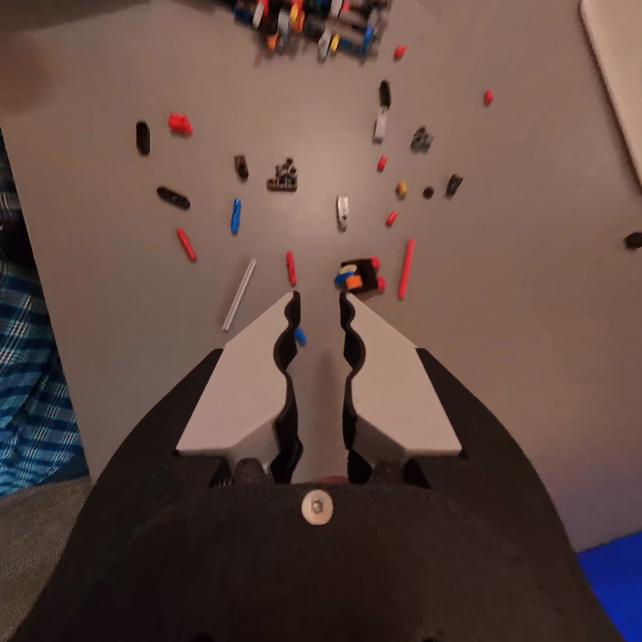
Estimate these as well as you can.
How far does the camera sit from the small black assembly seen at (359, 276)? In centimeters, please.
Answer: That's 20.0 cm.
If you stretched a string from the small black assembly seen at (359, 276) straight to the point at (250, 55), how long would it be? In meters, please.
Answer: It's about 0.201 m.
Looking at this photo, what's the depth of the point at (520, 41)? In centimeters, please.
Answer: 24.6 cm.
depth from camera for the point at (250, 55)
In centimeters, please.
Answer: The point at (250, 55) sits about 21.8 cm away.
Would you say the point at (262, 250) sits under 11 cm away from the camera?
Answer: no
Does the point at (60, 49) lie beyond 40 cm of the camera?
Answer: no
